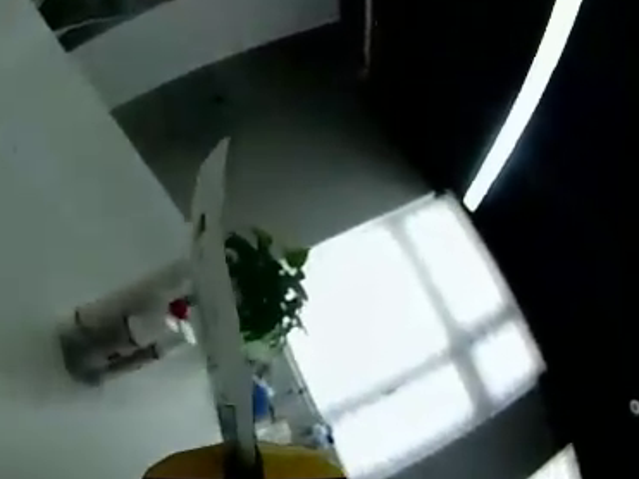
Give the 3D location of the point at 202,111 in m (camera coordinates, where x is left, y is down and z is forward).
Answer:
(1.042, -1.224, 3.149)

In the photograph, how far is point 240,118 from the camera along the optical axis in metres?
3.132

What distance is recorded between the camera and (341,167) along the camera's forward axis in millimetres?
2991

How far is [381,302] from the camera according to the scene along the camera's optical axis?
258.7 centimetres

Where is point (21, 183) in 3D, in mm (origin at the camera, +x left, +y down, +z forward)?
(346, -79, 324)

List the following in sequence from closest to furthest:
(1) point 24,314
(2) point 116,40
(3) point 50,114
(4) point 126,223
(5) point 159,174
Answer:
(1) point 24,314 < (3) point 50,114 < (4) point 126,223 < (2) point 116,40 < (5) point 159,174

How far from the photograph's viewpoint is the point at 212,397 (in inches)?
28.90

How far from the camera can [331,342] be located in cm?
245.4

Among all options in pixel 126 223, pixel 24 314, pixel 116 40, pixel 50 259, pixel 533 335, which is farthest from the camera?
pixel 533 335

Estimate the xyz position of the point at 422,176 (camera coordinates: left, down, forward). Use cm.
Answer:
(-89.6, -54.2, 302.6)

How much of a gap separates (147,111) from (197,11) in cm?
128.1

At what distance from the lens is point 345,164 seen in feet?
9.872

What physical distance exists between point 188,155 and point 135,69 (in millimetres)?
896

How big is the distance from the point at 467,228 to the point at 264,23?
2.334 m

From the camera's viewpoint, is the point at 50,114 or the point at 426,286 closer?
the point at 50,114

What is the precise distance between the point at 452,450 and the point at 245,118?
318.9 centimetres

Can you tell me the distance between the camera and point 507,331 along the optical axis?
2.547 m

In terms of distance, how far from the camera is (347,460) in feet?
7.000

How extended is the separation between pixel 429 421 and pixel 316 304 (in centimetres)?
118.7

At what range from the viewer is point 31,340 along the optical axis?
242 mm

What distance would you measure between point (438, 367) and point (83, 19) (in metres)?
2.997

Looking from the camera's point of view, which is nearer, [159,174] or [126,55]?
[126,55]

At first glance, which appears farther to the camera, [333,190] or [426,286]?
[333,190]
